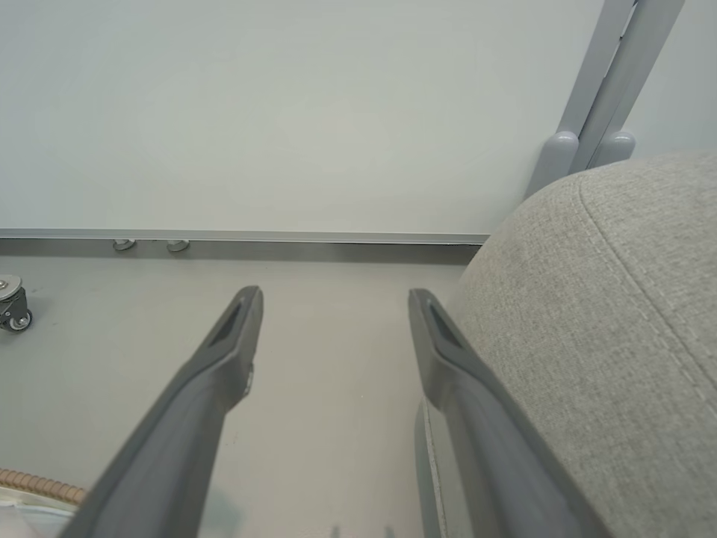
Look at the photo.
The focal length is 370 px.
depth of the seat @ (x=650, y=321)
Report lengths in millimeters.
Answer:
I'd say 138 mm.
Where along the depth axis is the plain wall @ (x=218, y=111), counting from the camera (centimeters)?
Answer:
Roughly 42.2 cm.
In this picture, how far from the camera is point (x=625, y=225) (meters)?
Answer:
Point (x=625, y=225) sits about 0.169 m away.
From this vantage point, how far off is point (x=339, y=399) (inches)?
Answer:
Somewhere near 17.4 in.
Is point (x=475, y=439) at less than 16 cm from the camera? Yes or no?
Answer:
yes
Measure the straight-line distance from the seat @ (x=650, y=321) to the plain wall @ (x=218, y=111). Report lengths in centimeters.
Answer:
Straight line: 44.3 cm.
